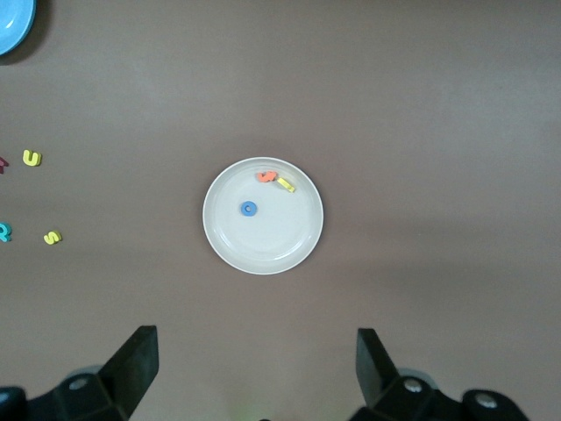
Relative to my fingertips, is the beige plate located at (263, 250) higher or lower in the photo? Higher.
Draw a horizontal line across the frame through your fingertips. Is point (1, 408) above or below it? Below.
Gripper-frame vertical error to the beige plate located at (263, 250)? 5.7 centimeters down.
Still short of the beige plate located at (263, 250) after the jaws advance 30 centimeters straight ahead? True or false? True.
